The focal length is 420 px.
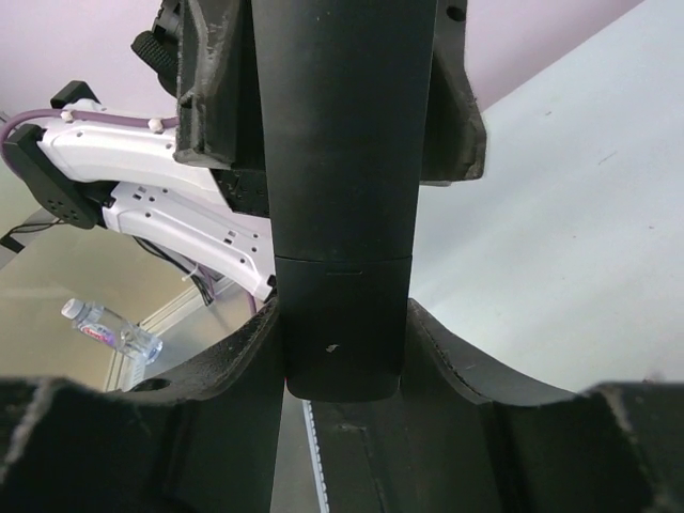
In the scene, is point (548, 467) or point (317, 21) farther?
point (317, 21)

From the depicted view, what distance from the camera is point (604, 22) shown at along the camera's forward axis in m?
0.689

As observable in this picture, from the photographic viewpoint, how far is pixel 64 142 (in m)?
0.355

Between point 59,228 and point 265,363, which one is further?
point 59,228

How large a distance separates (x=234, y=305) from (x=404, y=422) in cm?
43.1

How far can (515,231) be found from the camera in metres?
0.520

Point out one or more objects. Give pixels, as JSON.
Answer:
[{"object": "water bottle", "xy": [107, 326]}]

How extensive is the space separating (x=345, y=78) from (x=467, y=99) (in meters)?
0.040

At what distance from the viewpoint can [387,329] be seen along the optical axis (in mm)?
129

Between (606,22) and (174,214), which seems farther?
(606,22)

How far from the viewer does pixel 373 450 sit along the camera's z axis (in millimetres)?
448

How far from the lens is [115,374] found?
0.851 metres

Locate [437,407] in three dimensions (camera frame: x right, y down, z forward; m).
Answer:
(0.020, 0.032, 0.090)

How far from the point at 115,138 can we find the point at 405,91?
13.02 inches

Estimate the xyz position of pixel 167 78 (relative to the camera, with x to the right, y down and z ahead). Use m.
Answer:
(-0.110, -0.111, 0.254)

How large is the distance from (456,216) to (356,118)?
51.8cm

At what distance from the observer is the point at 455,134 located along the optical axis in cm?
11.4

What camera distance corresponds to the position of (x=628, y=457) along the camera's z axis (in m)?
0.034
